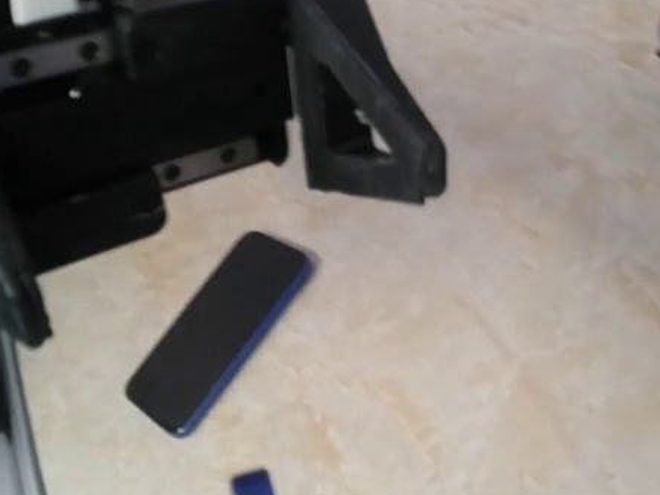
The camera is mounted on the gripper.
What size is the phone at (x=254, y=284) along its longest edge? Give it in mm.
145 mm
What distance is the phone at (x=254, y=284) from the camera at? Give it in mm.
503 mm
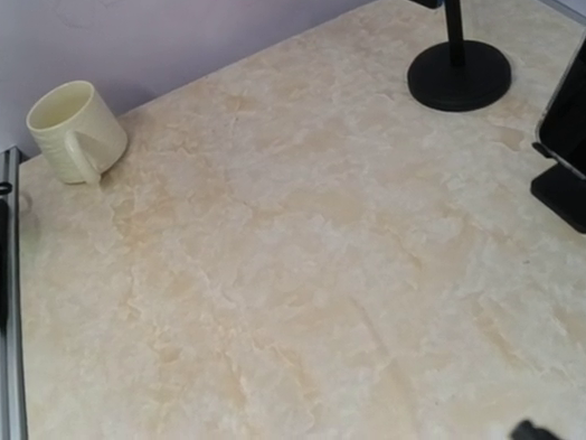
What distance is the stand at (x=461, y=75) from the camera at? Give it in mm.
580 mm
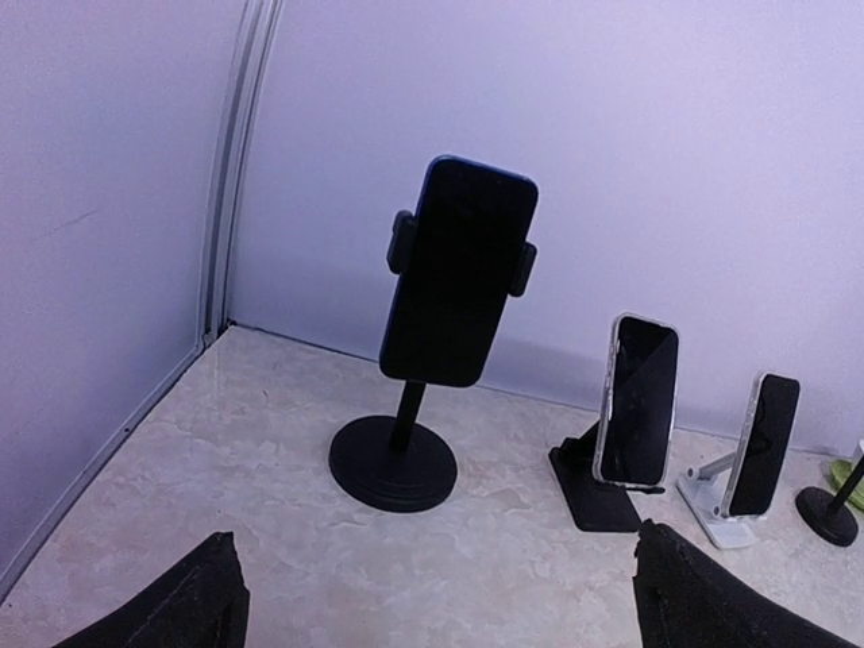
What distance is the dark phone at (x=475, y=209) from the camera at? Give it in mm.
275 mm
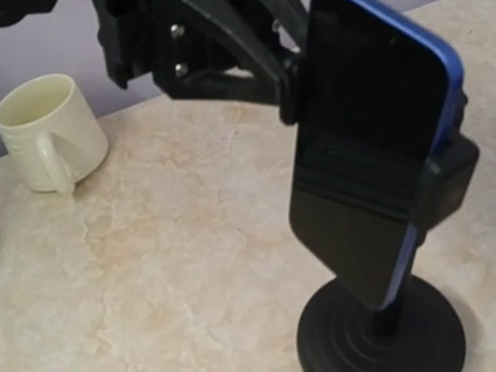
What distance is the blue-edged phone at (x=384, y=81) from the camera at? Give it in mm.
228 mm
